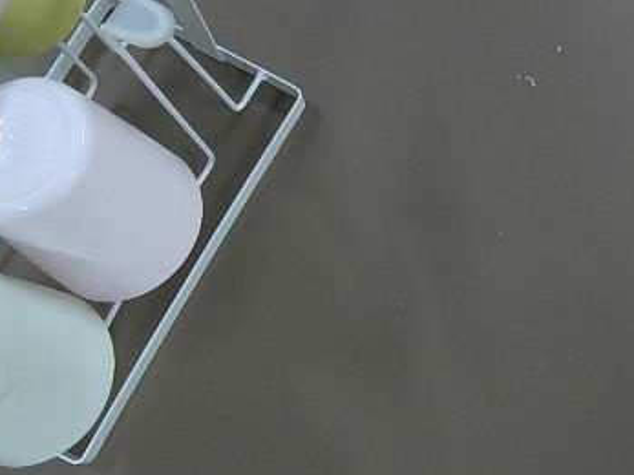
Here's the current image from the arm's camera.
Operator: Taking pixel (77, 97) as the closer one, how much farther is pixel (481, 26)? In metres, please. A rough figure will do. Reply in plain English.
Robot: The range offset of pixel (481, 26) beyond pixel (77, 97) is 0.16 m.
Operator: Taking pixel (583, 422) as the closer one, how much farther is pixel (340, 81)? In metres, please. A rough figure will do. Reply in plain English.
Robot: The range offset of pixel (340, 81) beyond pixel (583, 422) is 0.06 m.
Operator: i need the depth for pixel (318, 401)
In metres, please. A rough figure will do. Reply in plain English.
Robot: Looking through the camera, pixel (318, 401) is about 0.44 m away.
Operator: How far away does pixel (629, 311) sit from the point where this was shot? In metres, please. A rough figure will do. Reply in plain English.
Robot: The camera depth at pixel (629, 311) is 0.44 m.
Operator: In three-dimensional space, how far apart are pixel (441, 167) and pixel (481, 26)? In metres, please. A rough figure will do. Reply in plain English.
Robot: The estimated distance from pixel (481, 26) to pixel (441, 167) is 0.09 m.
